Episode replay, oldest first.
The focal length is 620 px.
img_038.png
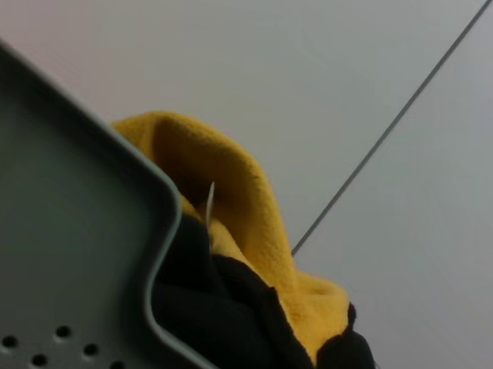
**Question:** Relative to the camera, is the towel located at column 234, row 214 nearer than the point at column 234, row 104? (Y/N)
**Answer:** Y

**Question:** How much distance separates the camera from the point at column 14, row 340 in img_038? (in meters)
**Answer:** 0.174 m

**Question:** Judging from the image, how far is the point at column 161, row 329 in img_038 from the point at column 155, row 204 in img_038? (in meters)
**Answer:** 0.037 m

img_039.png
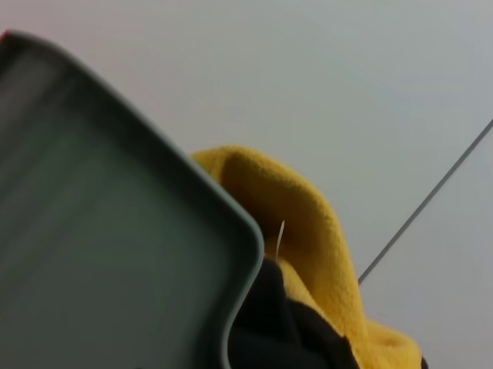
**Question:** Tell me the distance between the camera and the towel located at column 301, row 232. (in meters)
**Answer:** 0.258 m

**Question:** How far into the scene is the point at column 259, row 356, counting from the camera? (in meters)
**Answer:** 0.184 m

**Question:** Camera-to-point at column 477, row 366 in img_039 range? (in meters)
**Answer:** 0.545 m

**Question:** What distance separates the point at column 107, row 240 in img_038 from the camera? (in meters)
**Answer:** 0.175 m

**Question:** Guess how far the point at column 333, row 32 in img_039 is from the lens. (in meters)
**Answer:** 0.496 m

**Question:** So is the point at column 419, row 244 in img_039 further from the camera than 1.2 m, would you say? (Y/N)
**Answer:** N

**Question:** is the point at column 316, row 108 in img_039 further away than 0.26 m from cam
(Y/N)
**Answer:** Y

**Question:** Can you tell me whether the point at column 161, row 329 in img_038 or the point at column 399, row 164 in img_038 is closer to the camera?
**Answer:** the point at column 161, row 329 in img_038

